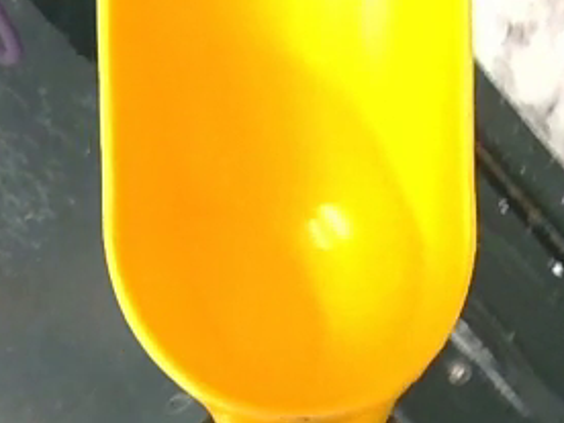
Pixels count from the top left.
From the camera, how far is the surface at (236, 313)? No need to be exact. 13 centimetres
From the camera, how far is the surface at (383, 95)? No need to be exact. 14 centimetres
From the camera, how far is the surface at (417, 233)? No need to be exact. 13 centimetres
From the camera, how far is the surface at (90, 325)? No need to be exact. 52 centimetres
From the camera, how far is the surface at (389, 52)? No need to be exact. 14 centimetres
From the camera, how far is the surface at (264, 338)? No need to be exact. 13 centimetres
